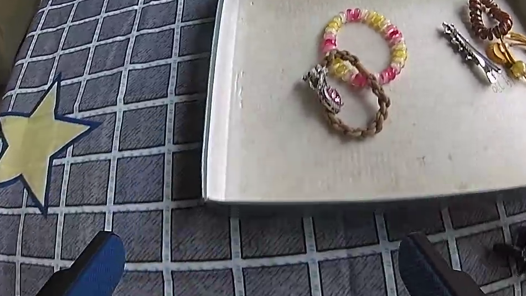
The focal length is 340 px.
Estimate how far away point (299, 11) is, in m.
0.264
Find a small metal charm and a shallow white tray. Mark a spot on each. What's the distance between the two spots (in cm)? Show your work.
Small metal charm: pixel (316, 77), depth ≈ 21.5 cm
Shallow white tray: pixel (452, 134), depth ≈ 20.1 cm
Offset in the image plane ≈ 9.8 cm
Depth offset = 21.5 - 20.1 = 1.4 cm
Distance = sqrt(offset in the image plane^2 + depth offset^2) = sqrt(9.8^2 + 1.4^2) = 9.9 cm
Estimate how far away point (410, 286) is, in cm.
9.5
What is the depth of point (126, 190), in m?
0.215
